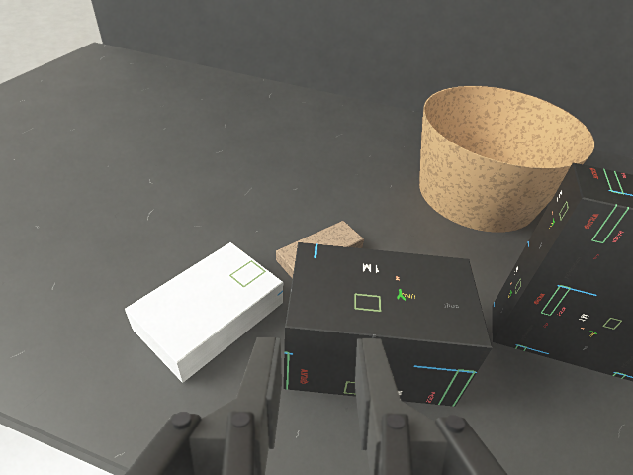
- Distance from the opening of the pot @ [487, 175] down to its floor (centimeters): 10.0
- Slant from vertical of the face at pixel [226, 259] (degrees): 90
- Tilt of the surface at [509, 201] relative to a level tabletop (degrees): 79
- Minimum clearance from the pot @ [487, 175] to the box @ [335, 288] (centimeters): 13.3
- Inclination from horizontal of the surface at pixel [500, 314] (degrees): 90
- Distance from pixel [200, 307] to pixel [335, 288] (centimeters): 12.3
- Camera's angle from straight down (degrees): 47
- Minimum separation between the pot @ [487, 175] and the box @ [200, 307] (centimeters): 22.4
